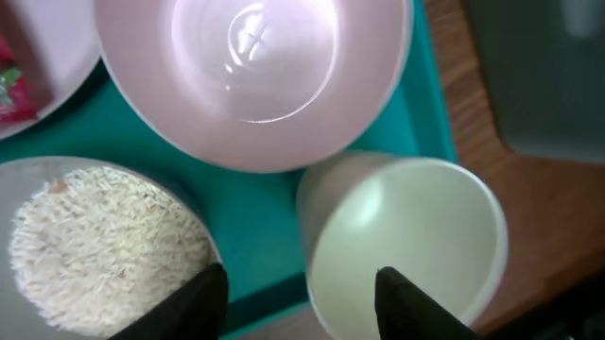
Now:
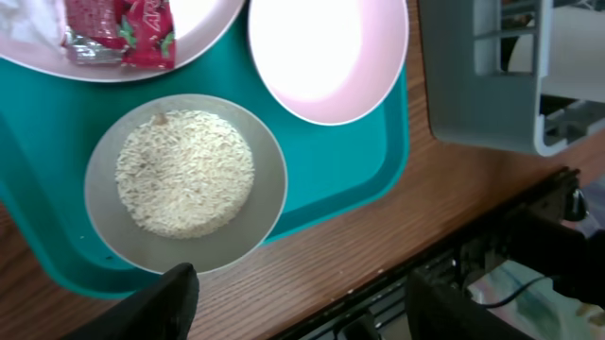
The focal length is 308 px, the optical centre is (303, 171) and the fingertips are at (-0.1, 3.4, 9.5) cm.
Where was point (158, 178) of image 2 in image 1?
[63, 264]
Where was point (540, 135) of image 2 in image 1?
out of view
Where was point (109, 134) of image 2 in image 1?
out of view
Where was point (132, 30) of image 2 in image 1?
out of view
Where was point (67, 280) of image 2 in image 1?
out of view
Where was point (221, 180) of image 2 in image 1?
[156, 256]
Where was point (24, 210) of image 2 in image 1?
out of view
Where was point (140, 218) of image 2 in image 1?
[51, 316]
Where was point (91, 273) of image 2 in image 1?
out of view
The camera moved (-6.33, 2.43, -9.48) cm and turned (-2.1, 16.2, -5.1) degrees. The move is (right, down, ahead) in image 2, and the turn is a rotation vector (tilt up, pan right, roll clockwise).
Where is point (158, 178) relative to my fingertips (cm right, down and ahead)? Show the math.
Match in image 1: (63, 264)
Lens distortion: small
With the camera's turn undone = (63, 264) rotated by (2.1, -16.2, 5.1) degrees = (-129, 248)
Shift in x = -129 - 158 = -287 px
Pixels from centre = -129 - 303 = -432 px
Depth = (focal length * move right - pixels from centre * move ahead) / shift = (308 * (-6.33) - (-432) * (-9.48)) / (-287) = (-1949.64 - 4095.36) / (-287) = -6045 / (-287) = 21.1 cm
Right of the camera = (x - centre x) * depth / focal length = (158 - 303) * 21.1 / 308 = -9.9 cm
Down from the camera = (y - centre y) * depth / focal length = (178 - 171) * 21.1 / 308 = 0.5 cm
Offset = (right, down, depth) - fingertips = (-9.9, 0.5, 21.1) - (-0.1, 3.4, 9.5) = (-9.8, -2.9, 11.6) cm
Between the fingers? no
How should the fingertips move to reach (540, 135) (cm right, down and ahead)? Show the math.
Match in image 1: out of view, so can't triangulate
Depth: about 23.8 cm
Right of the camera: about 18.5 cm
Down from the camera: about -2.8 cm
Offset = (right, down, depth) - fingertips = (18.5, -2.8, 23.8) - (-0.1, 3.4, 9.5) = (18.6, -6.2, 14.3) cm
Between the fingers? no
